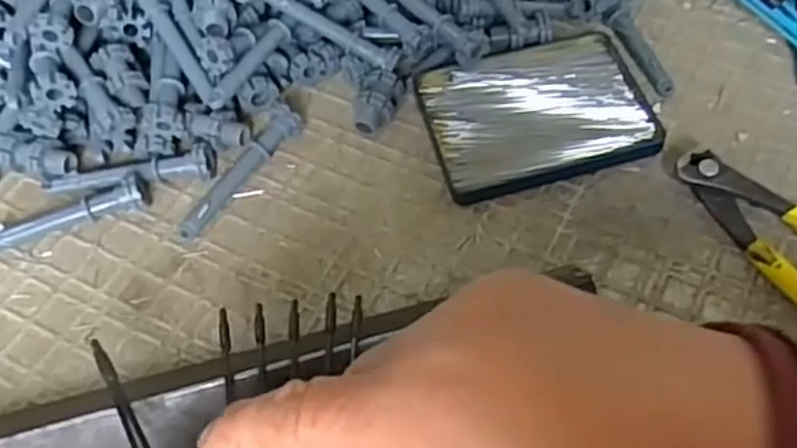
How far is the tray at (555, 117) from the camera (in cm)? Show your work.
Opposite edges: (432, 145), (642, 91)
Actual span ≈ 13.0 cm
Span in pixels = √((642 - 432)² + (145 - 91)²) = 217 px
Focal length ≈ 770 px
Depth = focal length · actual span / span in pixels = 770 · 13.0 / 217 = 46.1 cm
